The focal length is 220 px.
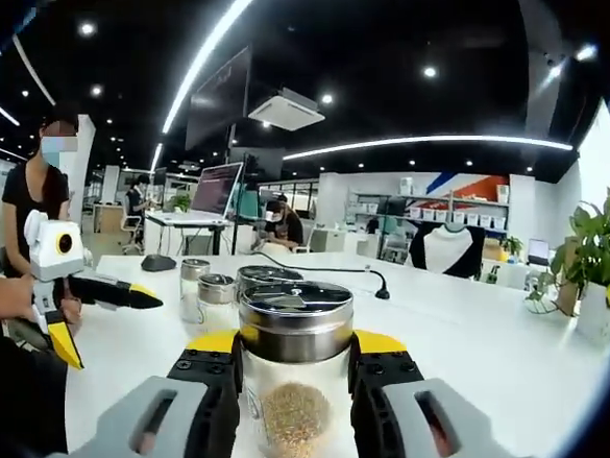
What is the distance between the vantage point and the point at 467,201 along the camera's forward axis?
388.4cm

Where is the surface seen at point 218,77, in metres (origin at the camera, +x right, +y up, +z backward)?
(-0.387, 0.698, -0.778)

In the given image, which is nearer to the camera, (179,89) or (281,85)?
(179,89)

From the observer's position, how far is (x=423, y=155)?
4.633 m

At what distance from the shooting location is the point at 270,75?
8.750ft

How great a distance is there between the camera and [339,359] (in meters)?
0.087

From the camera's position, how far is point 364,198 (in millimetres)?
5921

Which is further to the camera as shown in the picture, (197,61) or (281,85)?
(281,85)

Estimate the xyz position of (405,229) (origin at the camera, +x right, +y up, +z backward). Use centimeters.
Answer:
(243.7, 0.8, -497.9)

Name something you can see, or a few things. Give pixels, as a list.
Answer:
- long white worktop (508, 347)

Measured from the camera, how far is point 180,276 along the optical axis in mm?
273

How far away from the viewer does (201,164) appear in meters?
5.477

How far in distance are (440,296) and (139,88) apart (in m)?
4.596

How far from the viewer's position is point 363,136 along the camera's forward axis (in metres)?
4.383

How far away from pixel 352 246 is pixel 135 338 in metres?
3.739

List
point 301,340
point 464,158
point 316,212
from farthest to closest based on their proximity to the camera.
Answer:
point 316,212 → point 464,158 → point 301,340

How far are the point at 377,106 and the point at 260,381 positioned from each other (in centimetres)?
399.6
